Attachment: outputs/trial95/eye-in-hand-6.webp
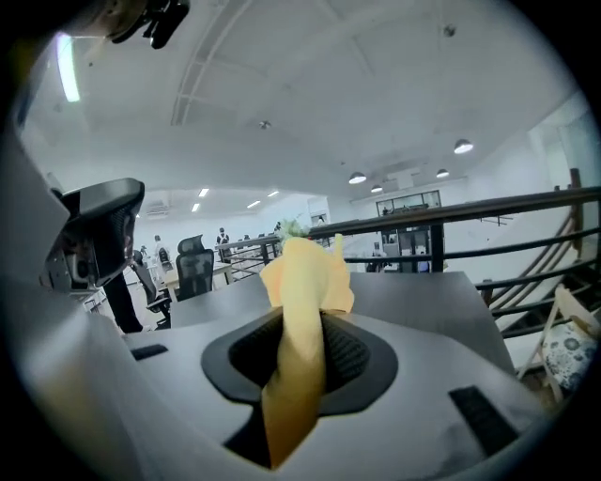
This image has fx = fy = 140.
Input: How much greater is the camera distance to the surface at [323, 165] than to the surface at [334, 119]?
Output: About 185 centimetres.
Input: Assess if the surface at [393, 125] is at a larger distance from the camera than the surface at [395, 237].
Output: no
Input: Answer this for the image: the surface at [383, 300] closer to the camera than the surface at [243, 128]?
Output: yes
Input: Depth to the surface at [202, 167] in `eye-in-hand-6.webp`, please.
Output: The depth is 222 centimetres.
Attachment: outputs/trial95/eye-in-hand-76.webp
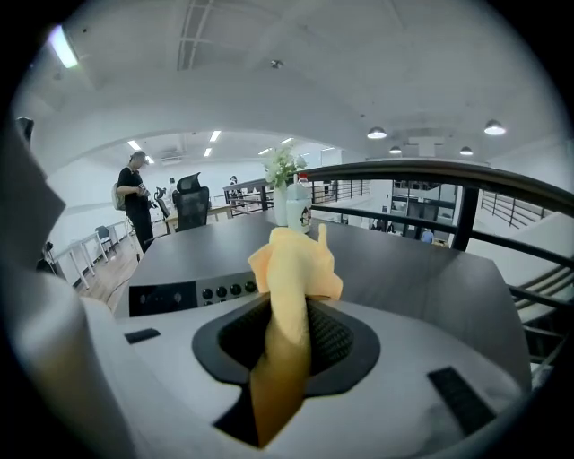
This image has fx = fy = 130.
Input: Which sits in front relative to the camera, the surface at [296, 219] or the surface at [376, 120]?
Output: The closer one is the surface at [296, 219].
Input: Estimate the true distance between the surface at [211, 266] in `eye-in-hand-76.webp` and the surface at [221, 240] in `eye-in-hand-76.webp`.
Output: approx 19 centimetres
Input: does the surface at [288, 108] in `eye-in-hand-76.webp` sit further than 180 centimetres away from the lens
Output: yes
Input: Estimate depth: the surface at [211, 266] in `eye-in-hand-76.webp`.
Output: Close to 33 centimetres.
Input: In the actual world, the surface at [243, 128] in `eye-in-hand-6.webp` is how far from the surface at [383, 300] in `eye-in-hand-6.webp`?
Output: I get 364 centimetres.
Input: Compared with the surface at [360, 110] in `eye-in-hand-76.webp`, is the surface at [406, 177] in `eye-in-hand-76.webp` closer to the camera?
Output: yes
